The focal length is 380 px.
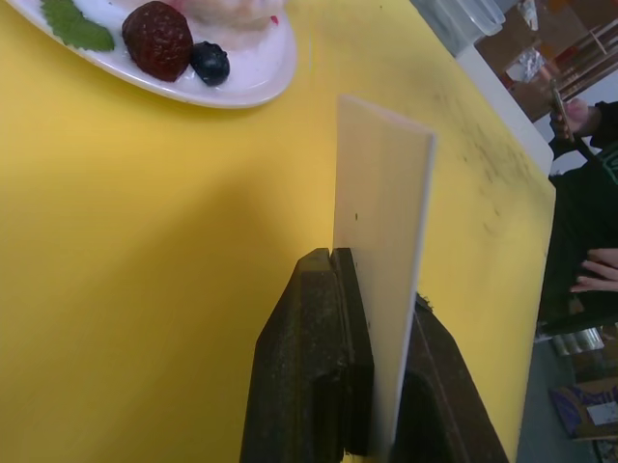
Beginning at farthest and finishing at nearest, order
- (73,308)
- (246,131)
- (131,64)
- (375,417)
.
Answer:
(246,131)
(131,64)
(73,308)
(375,417)

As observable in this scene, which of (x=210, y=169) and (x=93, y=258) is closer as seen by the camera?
(x=93, y=258)

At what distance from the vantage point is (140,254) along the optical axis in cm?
10.0

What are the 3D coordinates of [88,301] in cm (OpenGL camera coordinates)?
(-5.2, -1.7, -8.8)

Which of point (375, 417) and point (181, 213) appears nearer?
point (375, 417)

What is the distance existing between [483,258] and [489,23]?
33.0 cm

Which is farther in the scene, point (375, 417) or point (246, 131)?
point (246, 131)

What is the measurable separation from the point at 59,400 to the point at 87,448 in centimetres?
1.1

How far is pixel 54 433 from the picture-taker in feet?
0.247

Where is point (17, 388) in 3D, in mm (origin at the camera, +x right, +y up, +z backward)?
(-58, -32, -75)

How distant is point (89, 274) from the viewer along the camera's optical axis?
0.299 feet

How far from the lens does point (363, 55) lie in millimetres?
251

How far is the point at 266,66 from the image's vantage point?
0.151 m

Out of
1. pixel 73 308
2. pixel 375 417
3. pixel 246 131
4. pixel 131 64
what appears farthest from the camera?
pixel 246 131

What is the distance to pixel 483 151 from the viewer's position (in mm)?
317

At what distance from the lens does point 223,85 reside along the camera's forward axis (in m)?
0.130

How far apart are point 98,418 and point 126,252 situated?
0.128 feet

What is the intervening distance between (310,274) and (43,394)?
0.060 metres

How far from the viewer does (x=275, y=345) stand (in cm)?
6.3

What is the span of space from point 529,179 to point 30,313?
0.396 meters

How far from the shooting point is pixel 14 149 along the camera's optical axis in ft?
0.305

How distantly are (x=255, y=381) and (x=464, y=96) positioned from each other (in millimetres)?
364

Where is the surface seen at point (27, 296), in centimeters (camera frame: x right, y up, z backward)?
(-6.1, -1.5, -8.2)
